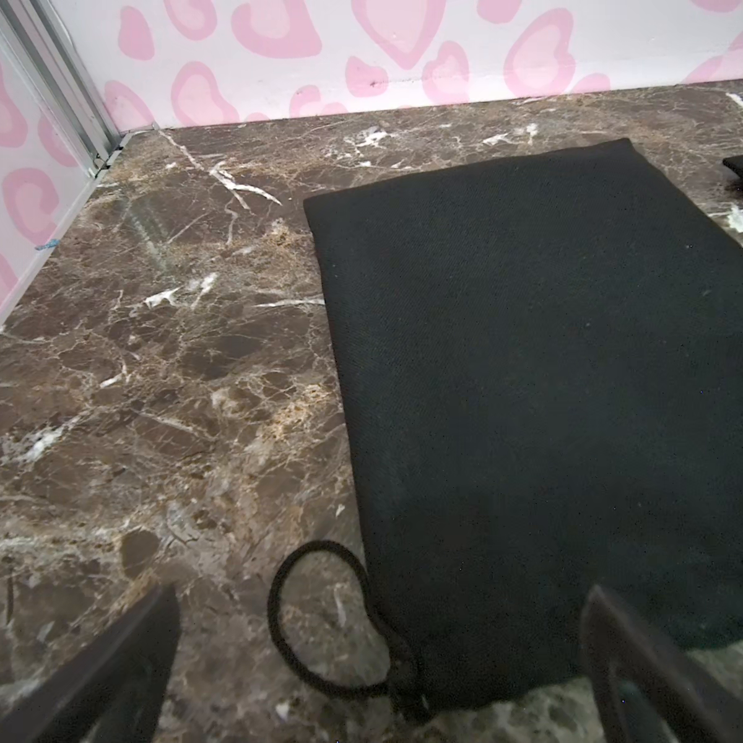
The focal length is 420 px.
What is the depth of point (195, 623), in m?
0.147
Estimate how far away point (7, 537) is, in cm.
17.2
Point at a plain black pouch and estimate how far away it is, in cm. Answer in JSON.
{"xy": [610, 416], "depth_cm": 15.9}
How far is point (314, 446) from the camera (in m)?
0.181
